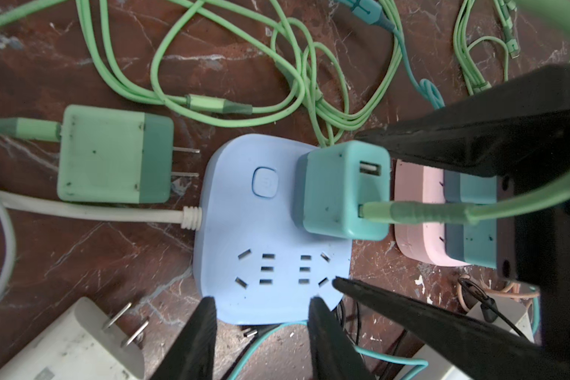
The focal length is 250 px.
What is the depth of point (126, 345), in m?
0.128
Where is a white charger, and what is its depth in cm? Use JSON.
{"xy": [69, 353], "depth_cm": 10.5}
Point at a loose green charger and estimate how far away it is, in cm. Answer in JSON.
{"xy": [115, 159], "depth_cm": 11.6}
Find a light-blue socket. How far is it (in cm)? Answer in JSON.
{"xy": [267, 256], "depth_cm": 13.9}
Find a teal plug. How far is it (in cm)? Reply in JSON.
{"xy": [340, 194], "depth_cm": 10.9}
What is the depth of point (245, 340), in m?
0.163
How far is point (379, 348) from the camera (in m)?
0.210
